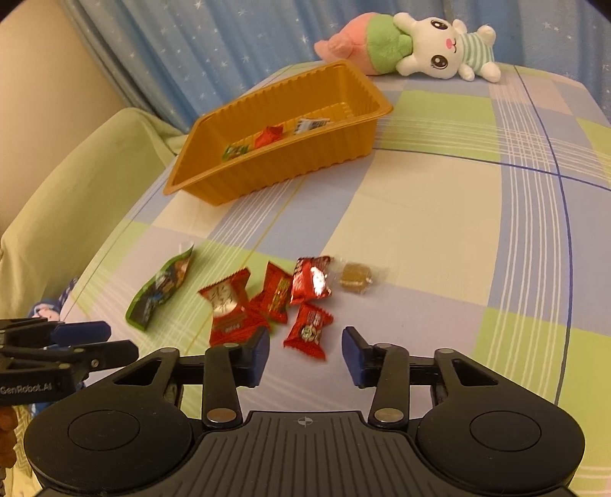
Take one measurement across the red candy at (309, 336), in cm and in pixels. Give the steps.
Physical span ~ 3.5 cm
Edge pixels: (303, 352), (320, 308)
Apparent span = sqrt((320 - 303)**2 + (352 - 308)**2) = 47 px
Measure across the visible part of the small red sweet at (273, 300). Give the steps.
Physical span ~ 4.0 cm
Edge pixels: (266, 317), (286, 273)
Apparent span = sqrt((286 - 266)**2 + (317 - 273)**2) = 48 px
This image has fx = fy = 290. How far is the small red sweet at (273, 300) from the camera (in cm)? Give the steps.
Distance = focal length * physical span / apparent span = 290 * 4.0 / 48 = 24.2 cm
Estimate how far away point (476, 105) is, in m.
0.314
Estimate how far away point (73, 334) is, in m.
0.177
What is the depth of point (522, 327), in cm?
15.6
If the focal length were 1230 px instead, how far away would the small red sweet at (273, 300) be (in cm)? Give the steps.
Distance = focal length * physical span / apparent span = 1230 * 4.0 / 48 = 102.5 cm
